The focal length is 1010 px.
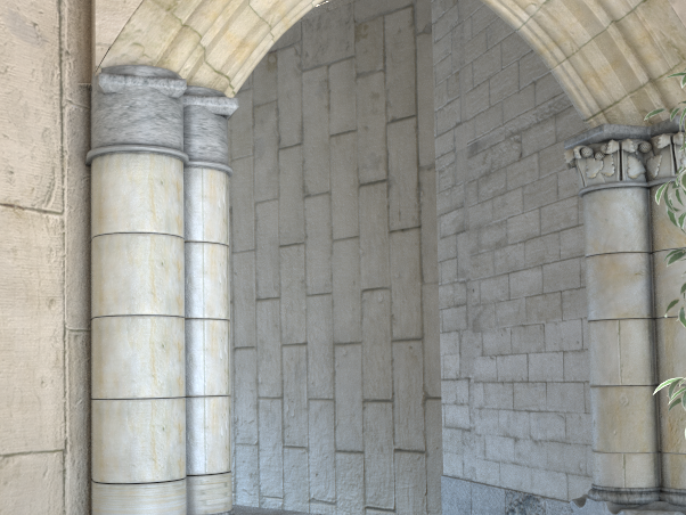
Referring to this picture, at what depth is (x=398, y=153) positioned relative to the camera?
6.20m

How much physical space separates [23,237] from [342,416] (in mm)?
3810

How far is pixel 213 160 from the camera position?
3.11m

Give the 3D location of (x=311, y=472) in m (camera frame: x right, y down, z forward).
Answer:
(-0.20, 1.40, 6.52)

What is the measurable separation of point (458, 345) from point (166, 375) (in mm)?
3012

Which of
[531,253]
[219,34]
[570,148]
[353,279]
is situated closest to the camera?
[219,34]

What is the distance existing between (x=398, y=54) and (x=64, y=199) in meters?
3.66

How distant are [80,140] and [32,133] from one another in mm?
184

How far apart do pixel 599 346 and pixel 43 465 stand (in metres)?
1.90

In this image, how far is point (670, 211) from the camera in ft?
8.05

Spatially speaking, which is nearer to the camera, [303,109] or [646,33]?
[646,33]

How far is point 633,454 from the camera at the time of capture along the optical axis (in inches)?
135

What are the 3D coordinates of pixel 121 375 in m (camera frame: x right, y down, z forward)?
(-0.61, 0.33, 2.79)

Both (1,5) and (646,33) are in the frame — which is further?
(646,33)

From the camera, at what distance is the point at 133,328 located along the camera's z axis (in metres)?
2.81

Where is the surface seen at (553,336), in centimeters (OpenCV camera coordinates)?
(97, 36, 461)

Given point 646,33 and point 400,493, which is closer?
point 646,33

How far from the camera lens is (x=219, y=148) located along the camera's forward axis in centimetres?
313

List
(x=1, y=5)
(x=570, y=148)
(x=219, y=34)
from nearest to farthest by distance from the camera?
1. (x=1, y=5)
2. (x=219, y=34)
3. (x=570, y=148)

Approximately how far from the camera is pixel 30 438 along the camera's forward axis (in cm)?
277

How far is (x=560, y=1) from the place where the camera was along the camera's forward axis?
3591 millimetres

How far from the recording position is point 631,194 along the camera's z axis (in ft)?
11.6

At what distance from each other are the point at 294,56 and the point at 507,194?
2403mm
